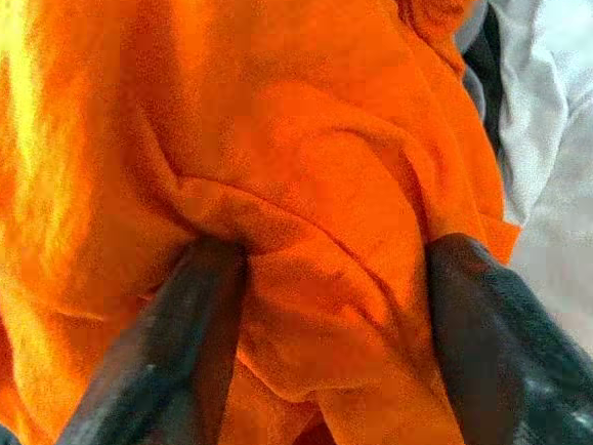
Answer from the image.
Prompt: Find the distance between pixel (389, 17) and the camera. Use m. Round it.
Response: 0.09 m

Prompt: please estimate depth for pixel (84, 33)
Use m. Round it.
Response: 0.06 m

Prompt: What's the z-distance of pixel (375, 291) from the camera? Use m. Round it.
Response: 0.09 m

